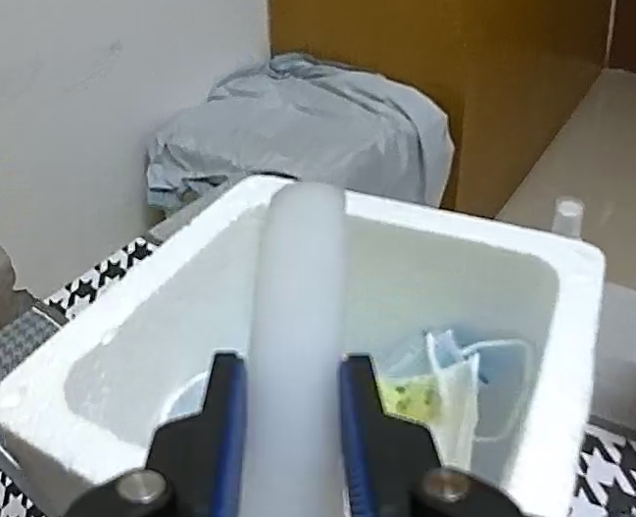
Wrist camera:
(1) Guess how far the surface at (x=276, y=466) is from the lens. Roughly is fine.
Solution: about 12 centimeters
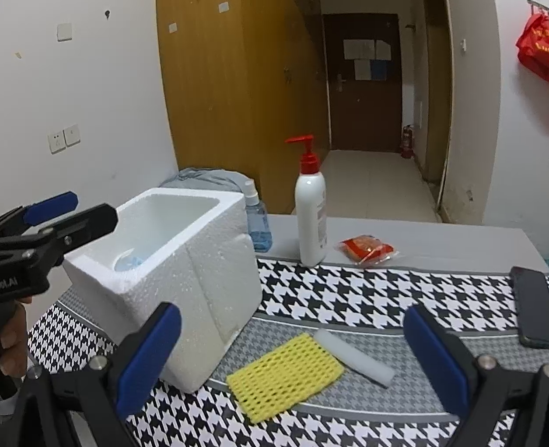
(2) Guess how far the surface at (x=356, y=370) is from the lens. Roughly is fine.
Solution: about 25 centimeters
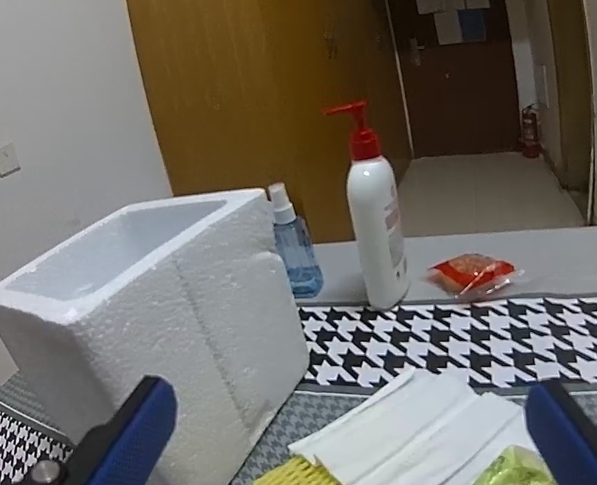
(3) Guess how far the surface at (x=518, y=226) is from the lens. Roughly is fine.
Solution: about 210 centimeters
